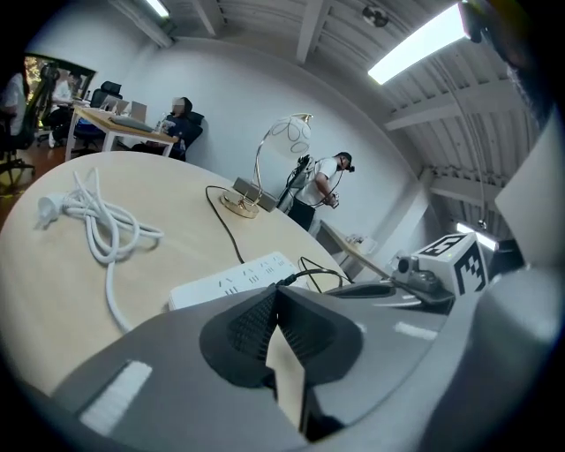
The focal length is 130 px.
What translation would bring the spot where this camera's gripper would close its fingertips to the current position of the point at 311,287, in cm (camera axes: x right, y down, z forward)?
(6.6, 9.8, 18.2)

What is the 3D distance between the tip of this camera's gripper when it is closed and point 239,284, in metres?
0.075

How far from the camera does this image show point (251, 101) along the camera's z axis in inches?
55.54

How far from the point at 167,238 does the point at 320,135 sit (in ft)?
6.770

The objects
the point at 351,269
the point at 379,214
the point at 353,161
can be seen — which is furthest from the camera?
the point at 351,269

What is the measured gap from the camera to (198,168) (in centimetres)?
60.7

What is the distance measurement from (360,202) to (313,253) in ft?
6.587

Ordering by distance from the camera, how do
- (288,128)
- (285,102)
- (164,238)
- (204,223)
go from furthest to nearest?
1. (285,102)
2. (288,128)
3. (204,223)
4. (164,238)

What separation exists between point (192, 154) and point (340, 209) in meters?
2.402

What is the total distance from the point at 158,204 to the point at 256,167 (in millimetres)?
324

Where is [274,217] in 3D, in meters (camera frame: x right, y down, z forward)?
(-0.028, -0.027, 0.637)

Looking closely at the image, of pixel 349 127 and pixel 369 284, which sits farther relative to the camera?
pixel 349 127

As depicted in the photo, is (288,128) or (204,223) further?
(288,128)

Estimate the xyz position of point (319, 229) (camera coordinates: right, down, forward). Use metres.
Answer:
(0.652, 0.112, 2.160)

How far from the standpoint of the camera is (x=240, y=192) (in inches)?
25.68

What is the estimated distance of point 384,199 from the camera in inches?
80.69

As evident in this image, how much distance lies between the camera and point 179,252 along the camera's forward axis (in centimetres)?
16.8

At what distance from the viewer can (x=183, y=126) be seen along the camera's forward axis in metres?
1.179

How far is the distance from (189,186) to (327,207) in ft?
6.444

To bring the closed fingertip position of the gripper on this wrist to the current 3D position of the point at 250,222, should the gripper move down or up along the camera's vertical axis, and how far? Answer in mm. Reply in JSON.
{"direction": "up", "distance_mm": 55}

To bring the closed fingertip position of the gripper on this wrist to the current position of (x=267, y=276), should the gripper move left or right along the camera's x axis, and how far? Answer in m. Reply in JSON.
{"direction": "left", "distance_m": 0.026}

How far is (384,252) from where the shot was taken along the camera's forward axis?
2.159 m

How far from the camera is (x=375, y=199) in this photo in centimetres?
203.4

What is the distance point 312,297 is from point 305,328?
0.023m

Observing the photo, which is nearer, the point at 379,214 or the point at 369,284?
the point at 369,284

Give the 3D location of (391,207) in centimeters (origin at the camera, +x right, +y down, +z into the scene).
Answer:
(215.2, -31.4, 211.9)

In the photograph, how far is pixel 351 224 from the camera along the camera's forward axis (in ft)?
7.118
